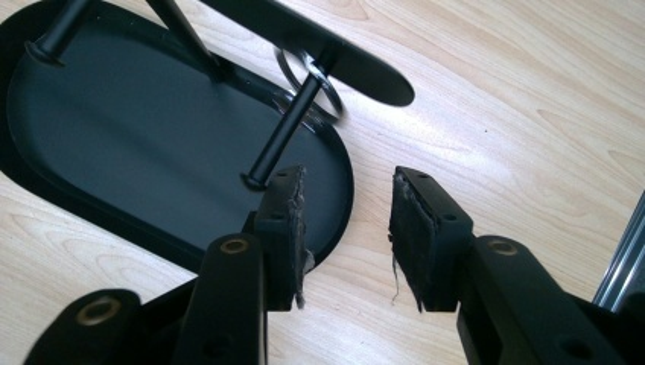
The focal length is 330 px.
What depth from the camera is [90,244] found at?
0.881 ft

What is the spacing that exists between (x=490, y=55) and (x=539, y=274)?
0.28 meters

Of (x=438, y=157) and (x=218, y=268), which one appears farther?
(x=438, y=157)

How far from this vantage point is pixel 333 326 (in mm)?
278

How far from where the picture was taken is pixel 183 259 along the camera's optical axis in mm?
270

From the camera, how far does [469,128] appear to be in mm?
286

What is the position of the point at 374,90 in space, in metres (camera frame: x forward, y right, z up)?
(0.093, 0.015, 0.026)

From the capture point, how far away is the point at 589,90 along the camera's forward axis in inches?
11.47

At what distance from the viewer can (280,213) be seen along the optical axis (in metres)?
0.08

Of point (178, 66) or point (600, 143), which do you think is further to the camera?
point (600, 143)

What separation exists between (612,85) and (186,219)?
1.274ft

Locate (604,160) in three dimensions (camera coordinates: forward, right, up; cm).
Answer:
(29.2, 25.2, 1.9)

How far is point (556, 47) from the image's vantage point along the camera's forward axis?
29.0 centimetres

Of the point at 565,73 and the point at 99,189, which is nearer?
the point at 99,189

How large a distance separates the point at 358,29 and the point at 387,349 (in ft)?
0.90

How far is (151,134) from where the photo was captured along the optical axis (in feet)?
0.89

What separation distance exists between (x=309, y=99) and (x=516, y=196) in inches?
10.40
